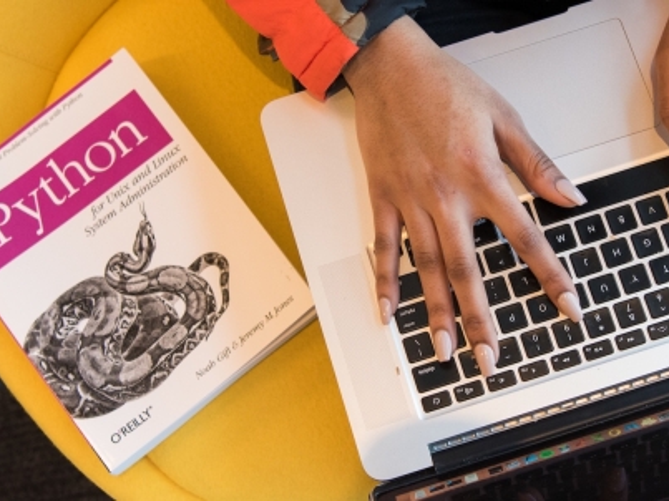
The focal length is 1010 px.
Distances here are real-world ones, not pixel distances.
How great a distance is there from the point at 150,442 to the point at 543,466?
314 millimetres

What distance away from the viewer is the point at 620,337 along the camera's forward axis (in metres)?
0.71

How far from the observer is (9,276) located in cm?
82

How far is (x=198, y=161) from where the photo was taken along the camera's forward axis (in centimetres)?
83

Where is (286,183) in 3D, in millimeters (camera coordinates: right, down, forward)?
(-35, -51, 766)

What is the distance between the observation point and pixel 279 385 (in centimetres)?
82

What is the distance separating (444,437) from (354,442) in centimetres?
10

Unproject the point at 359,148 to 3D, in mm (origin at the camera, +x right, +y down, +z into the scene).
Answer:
(20, -78, 774)

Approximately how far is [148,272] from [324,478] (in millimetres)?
214

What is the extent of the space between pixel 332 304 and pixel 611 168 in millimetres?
229

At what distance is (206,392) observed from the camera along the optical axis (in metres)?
0.80

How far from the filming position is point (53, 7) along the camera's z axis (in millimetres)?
862

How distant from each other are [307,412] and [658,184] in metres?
0.33

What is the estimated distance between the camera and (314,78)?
2.49 feet

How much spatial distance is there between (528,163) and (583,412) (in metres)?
0.18

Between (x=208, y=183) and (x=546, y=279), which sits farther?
(x=208, y=183)

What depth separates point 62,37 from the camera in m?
0.88

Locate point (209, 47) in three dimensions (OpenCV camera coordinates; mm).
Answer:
(-106, -175, 879)

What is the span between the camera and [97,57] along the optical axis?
35.0 inches

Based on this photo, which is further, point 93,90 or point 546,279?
point 93,90
